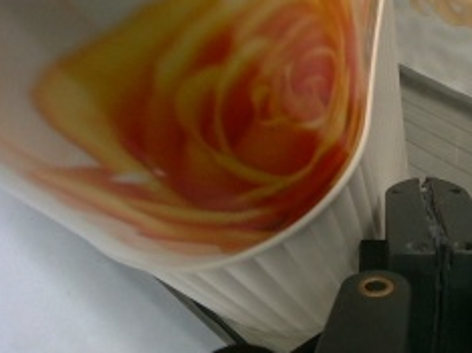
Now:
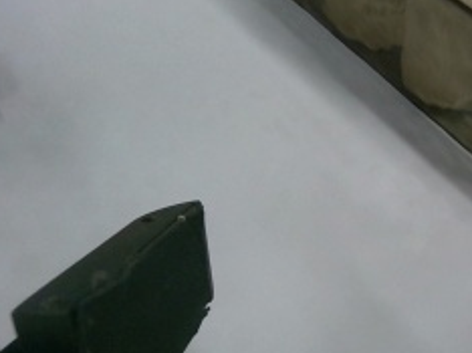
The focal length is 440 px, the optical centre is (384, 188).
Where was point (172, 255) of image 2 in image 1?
on the gripper
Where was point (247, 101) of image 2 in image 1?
out of view
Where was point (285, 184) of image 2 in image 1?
out of view
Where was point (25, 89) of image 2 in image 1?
out of view
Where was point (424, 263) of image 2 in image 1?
out of view
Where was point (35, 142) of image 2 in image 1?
out of view
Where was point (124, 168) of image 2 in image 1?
out of view
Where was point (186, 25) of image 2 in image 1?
out of view
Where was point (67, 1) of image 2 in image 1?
out of view
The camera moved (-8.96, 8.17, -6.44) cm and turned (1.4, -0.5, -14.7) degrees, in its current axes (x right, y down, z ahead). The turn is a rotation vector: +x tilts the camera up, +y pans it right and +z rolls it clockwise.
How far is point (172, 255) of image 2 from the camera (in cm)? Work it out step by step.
In image 1: it moves with the camera, so can't triangulate
Depth ≈ 7.5 cm
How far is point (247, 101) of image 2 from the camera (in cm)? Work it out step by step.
In image 1: out of view, so can't triangulate
Depth ≈ 24.5 cm
